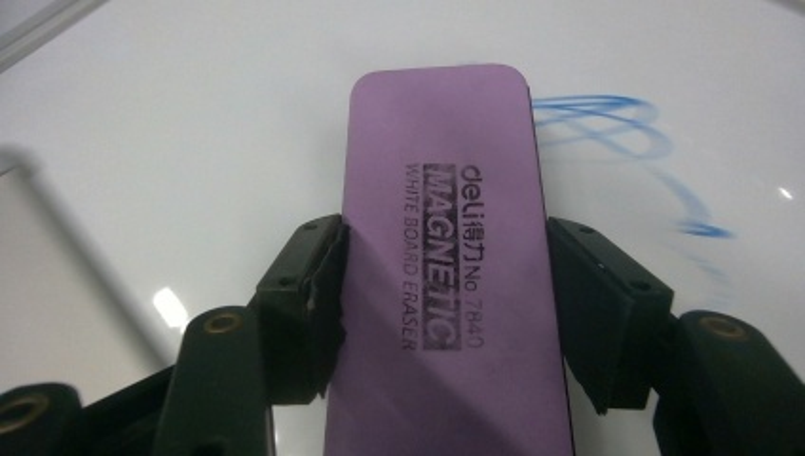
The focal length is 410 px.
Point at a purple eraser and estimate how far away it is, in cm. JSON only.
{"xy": [449, 384], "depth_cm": 7.8}
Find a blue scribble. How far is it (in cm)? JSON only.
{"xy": [602, 118], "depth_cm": 14.0}
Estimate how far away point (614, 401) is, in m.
0.070
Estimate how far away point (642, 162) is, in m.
0.132
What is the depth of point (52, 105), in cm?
16.9
